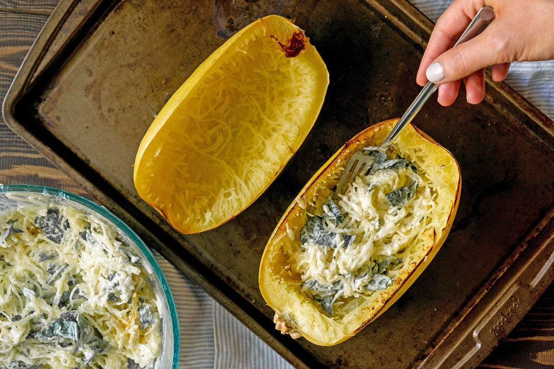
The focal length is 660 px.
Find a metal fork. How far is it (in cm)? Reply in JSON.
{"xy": [429, 89], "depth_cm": 51.5}
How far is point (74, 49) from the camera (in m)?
0.590
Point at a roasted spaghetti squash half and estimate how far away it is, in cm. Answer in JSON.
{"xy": [359, 235], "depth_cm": 55.5}
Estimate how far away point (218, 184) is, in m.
0.578
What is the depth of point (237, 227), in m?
0.598
